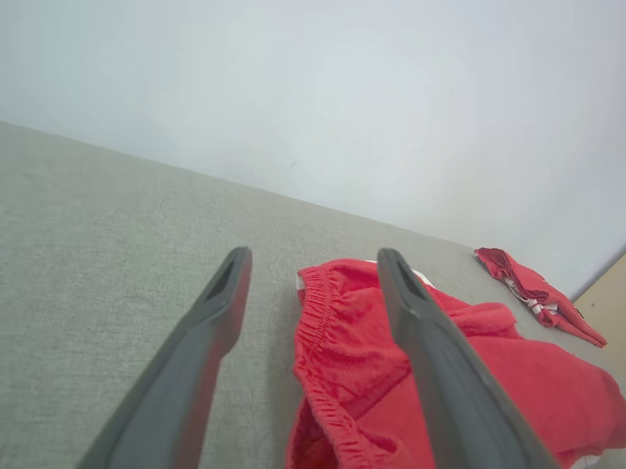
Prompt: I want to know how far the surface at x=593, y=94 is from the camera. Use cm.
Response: 72.8cm.

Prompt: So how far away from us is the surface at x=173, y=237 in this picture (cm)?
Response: 25.7cm.

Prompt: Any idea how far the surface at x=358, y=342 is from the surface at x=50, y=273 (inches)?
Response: 7.7in.

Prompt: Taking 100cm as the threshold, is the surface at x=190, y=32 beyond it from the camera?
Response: No.

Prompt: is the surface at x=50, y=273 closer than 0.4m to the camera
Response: Yes.

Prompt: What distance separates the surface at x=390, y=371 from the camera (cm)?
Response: 20.0cm.

